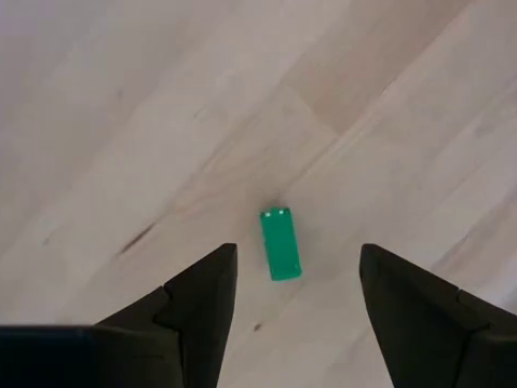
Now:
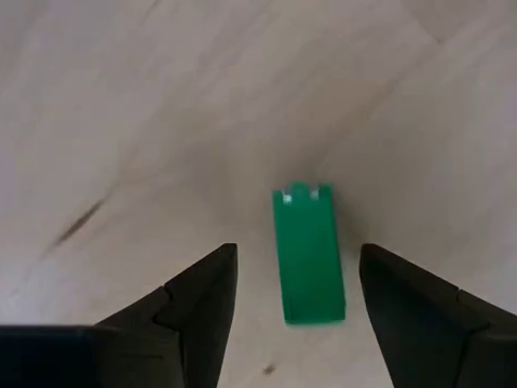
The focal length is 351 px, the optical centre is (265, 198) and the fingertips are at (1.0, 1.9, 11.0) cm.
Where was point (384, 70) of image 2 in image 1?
[312, 150]
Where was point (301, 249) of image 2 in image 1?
[276, 240]
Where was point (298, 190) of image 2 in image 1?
[273, 210]
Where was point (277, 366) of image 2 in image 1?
[264, 324]
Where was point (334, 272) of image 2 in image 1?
[295, 251]
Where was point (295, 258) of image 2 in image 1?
[274, 244]
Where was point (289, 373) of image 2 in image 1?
[273, 325]
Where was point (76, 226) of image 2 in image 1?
[134, 241]
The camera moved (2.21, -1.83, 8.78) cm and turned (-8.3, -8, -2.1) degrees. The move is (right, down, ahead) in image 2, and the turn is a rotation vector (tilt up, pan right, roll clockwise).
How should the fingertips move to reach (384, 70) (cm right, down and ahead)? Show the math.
Match in image 1: (312, 150)
Lens distortion: small
With the camera's turn undone = (312, 150) rotated by (8.3, 8, 2.1) degrees = (368, 97)
Parallax in y = 97 − 70 = 27 px
Pixels from centre = 97 − 198 = -101 px
Depth = (focal length × move down − pixels from centre × move ahead) ÷ parallax = (351 × (-1.83) − (-101) × 8.78) ÷ 27 = (-642.33 − (-886.78)) ÷ 27 = 244.45 ÷ 27 = 9.1 cm
Right of the camera = (x − centre x) × depth ÷ focal length = (384 − 265) × 9.1 ÷ 351 = 3.1 cm
Down from the camera = (y − centre y) × depth ÷ focal length = (70 − 198) × 9.1 ÷ 351 = -3.3 cm
Offset = (right, down, depth) − fingertips = (3.1, -3.3, 9.1) − (1.0, 1.9, 11.0) = (2.1, -5.2, -1.9) cm
Would the fingertips close on that exact spot? no
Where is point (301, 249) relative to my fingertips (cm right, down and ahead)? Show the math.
Match in image 1: (276, 240)
Lens distortion: small
With the camera's turn undone = (276, 240) rotated by (8.3, 8, 2.1) degrees = (325, 190)
Parallax in y = 190 − 249 = -59 px
Pixels from centre = 190 − 198 = -8 px
Depth = (focal length × move down − pixels from centre × move ahead) ÷ parallax = (351 × (-1.83) − (-8) × 8.78) ÷ (-59) = (-642.33 − (-70.24)) ÷ (-59) = -572.09 ÷ (-59) = 9.7 cm
Right of the camera = (x − centre x) × depth ÷ focal length = (301 − 265) × 9.7 ÷ 351 = 1.0 cm
Down from the camera = (y − centre y) × depth ÷ focal length = (249 − 198) × 9.7 ÷ 351 = 1.4 cm
Offset = (right, down, depth) − fingertips = (1.0, 1.4, 9.7) − (1.0, 1.9, 11.0) = (0.0, -0.5, -1.3) cm
Would the fingertips close on that exact spot? yes
